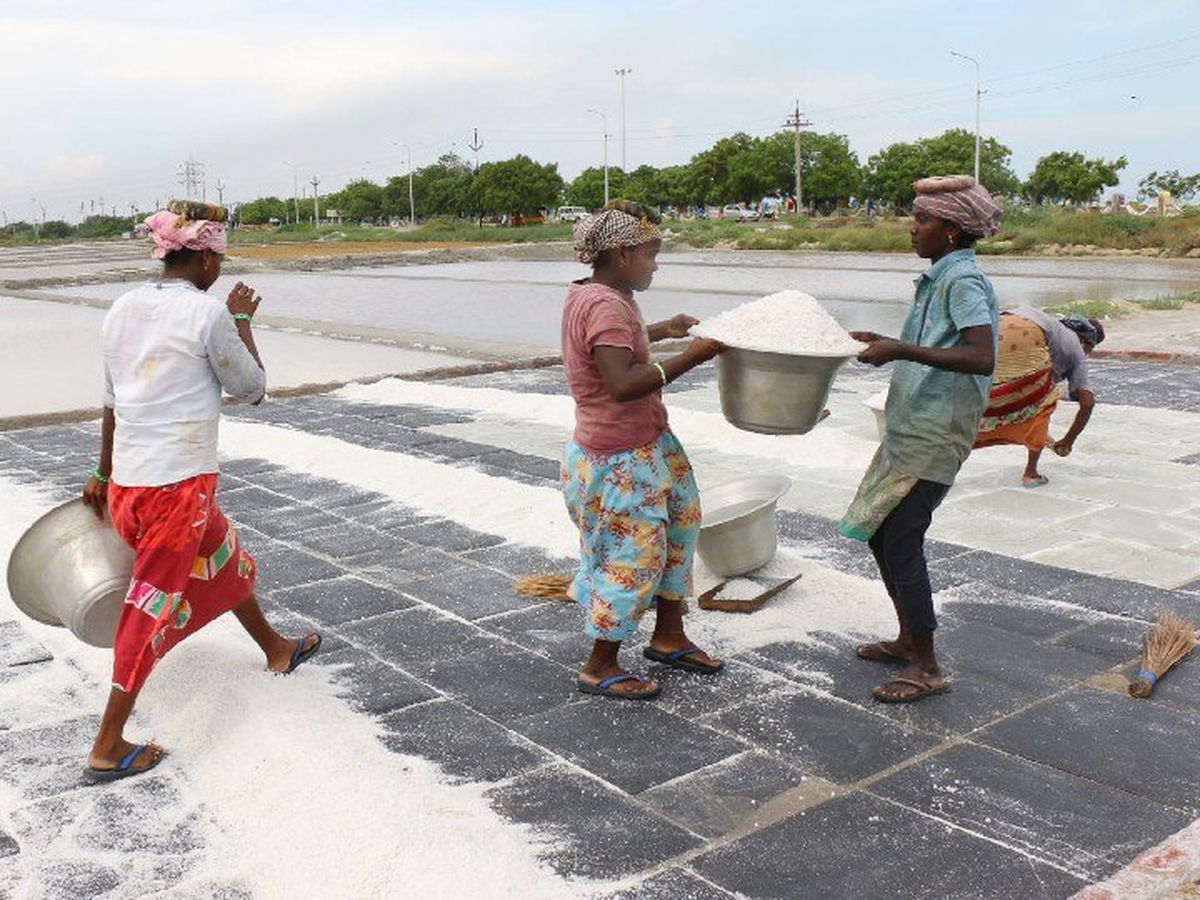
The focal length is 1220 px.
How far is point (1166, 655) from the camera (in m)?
3.85
